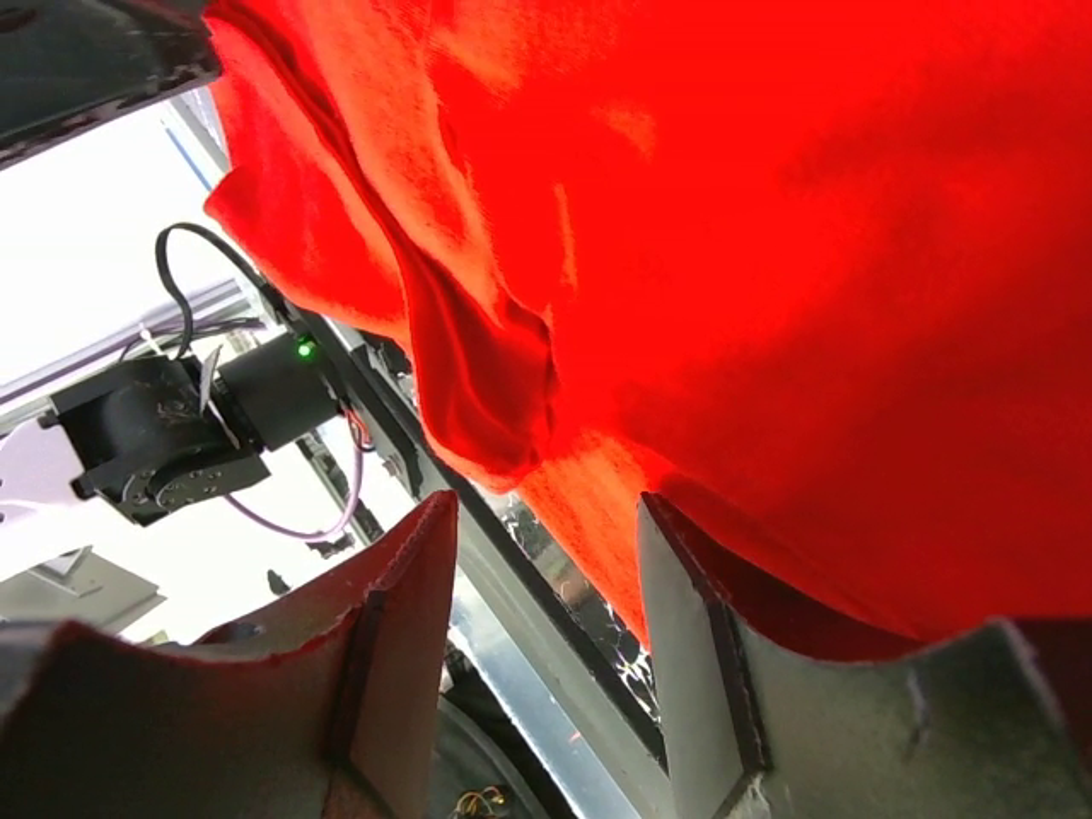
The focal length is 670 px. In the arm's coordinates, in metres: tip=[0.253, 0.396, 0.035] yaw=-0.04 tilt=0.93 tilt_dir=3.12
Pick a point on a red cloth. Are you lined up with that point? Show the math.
Red cloth: pixel (744, 260)
Spot straight below the gripper: (612, 460)
Gap right in the image ≈ 0.028 m
Gap up in the image ≈ 0.079 m
Image right, in the arm's axes = (cos(yaw), sin(yaw)) = (cos(-0.04), sin(-0.04)) = (0.999, -0.040)
Image up, in the arm's axes = (-sin(yaw), cos(yaw)) = (0.040, 0.999)
Move = gap right × image right + gap up × image up = 0.028 × (0.999, -0.040) + 0.079 × (0.040, 0.999) = (0.031, 0.078) m
Goal = tip + move = (0.253, 0.396) + (0.031, 0.078) = (0.284, 0.474) m
Distance to move = √(0.031² + 0.078²) = 0.084 m
Lined up (within 0.02 m)? 0.084 ≥ 0.02, so no
